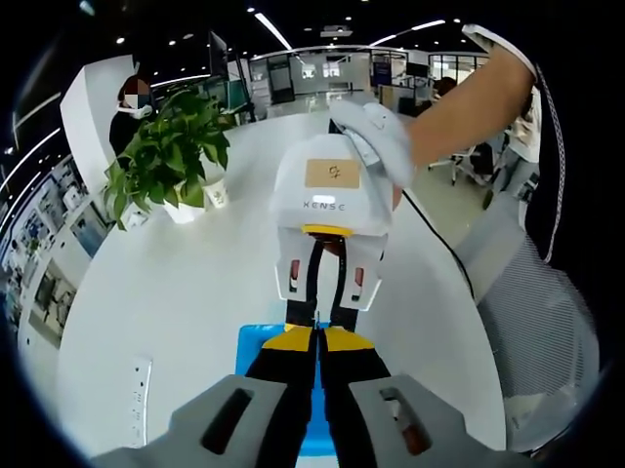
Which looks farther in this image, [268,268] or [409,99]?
[409,99]

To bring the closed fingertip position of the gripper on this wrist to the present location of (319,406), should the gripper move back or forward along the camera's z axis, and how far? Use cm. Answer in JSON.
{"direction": "forward", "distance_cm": 7.7}

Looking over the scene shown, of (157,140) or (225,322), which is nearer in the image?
(225,322)

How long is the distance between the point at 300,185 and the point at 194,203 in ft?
1.390

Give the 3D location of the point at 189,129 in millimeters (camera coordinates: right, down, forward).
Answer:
(-290, -245, 363)

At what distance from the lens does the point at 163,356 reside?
0.240 metres

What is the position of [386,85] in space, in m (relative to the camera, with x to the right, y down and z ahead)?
(1.667, -3.573, 3.733)

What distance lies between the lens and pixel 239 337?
0.733ft

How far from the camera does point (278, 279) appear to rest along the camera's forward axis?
0.167 meters

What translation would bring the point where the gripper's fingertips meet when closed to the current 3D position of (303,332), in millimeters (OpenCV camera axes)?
(-11, -4, -9)

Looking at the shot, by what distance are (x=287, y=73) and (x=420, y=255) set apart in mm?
6253

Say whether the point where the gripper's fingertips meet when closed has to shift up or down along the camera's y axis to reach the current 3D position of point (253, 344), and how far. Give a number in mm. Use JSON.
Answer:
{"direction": "down", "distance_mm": 91}

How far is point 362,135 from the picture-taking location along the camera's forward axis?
9.7 centimetres

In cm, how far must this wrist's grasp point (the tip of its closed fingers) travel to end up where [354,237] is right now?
7.4

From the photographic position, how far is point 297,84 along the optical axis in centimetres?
469.4

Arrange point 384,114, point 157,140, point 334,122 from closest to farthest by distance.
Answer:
1. point 384,114
2. point 334,122
3. point 157,140

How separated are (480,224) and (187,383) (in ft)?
1.844

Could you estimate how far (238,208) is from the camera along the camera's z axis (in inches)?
20.51

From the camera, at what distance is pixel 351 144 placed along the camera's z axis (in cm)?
10.0

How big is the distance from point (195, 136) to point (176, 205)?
0.159m

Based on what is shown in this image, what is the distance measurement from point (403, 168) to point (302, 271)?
10.9 cm

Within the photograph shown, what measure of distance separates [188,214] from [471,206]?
209.4 cm

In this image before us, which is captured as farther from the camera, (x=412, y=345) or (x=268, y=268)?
(x=268, y=268)

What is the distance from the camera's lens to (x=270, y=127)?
1.173 metres

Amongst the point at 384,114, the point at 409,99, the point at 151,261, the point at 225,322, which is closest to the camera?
the point at 384,114

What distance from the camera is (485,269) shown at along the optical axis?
0.267m

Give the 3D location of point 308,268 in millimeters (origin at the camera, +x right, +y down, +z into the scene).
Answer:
(-6, 26, 163)
